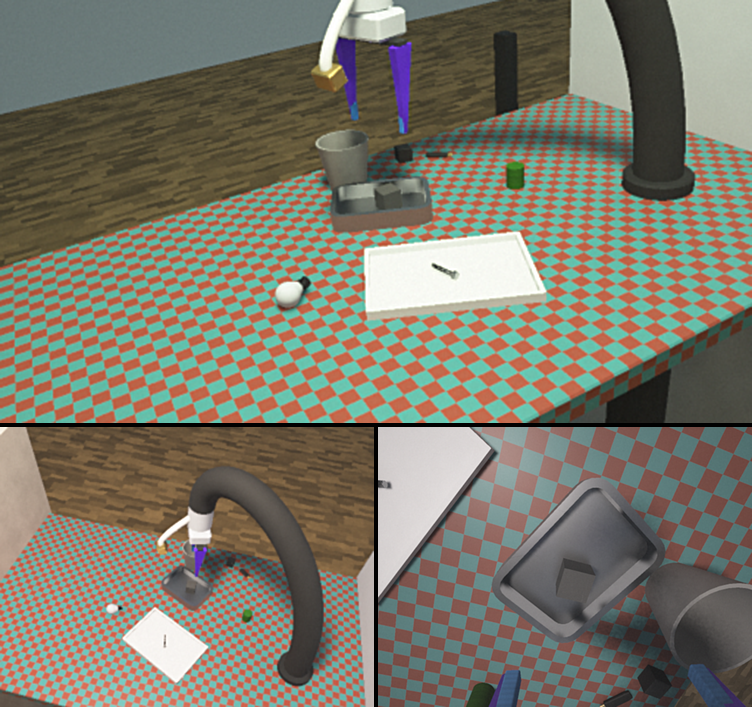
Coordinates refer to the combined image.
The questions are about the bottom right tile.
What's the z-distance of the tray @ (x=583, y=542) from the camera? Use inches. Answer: 8.1 inches
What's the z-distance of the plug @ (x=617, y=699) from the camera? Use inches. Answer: 10.8 inches
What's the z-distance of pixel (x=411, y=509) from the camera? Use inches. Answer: 7.4 inches
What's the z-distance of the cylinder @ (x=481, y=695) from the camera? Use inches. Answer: 9.6 inches
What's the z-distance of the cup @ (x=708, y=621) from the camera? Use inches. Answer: 8.1 inches
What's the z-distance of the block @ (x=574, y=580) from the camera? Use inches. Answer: 7.4 inches
